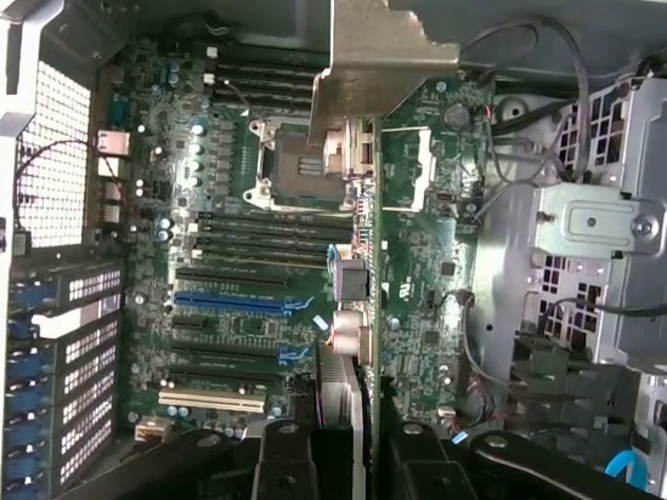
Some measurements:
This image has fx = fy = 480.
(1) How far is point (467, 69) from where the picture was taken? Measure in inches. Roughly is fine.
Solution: 15 inches
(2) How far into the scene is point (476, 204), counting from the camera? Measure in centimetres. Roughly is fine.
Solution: 40 centimetres
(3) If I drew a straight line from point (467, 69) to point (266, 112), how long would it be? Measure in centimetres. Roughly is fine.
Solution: 17 centimetres
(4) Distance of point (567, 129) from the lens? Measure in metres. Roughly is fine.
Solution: 0.40 metres
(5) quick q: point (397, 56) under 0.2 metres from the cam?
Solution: yes
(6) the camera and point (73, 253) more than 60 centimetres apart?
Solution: no
